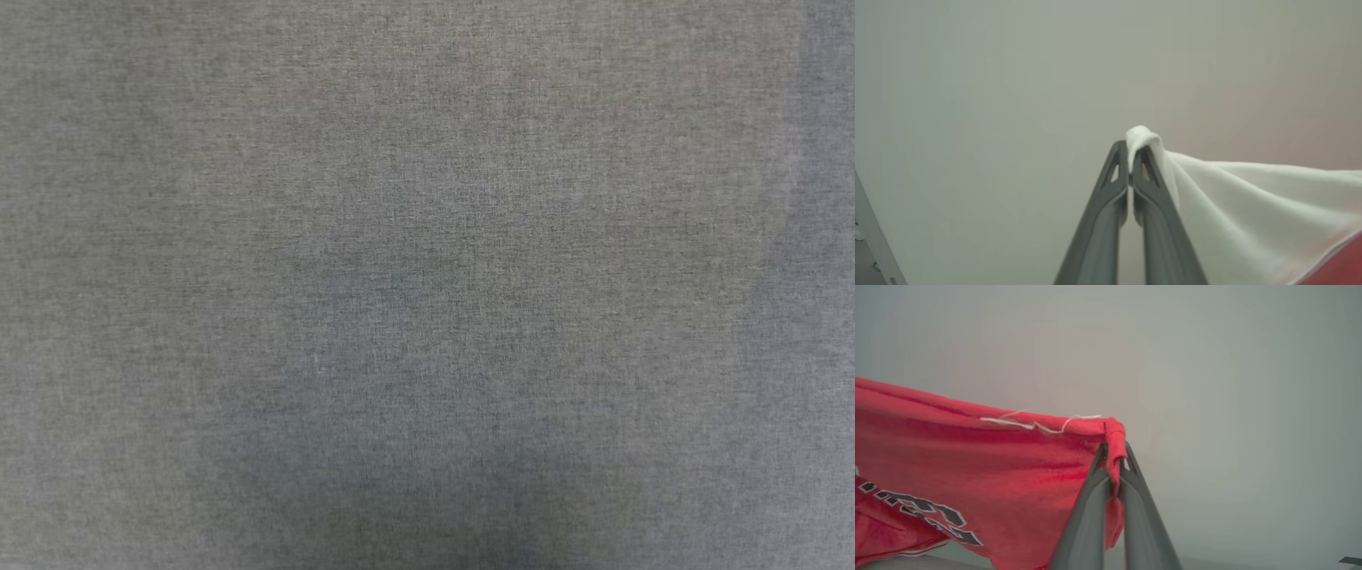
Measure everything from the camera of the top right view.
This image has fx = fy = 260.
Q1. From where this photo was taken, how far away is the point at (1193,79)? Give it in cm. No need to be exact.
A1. 23

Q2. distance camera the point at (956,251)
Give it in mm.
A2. 274

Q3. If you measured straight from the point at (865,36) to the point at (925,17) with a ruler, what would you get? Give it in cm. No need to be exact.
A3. 5

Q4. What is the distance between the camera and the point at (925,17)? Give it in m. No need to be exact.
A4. 0.21

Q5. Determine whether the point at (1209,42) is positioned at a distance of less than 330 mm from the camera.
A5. yes

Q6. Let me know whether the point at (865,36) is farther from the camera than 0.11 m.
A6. yes

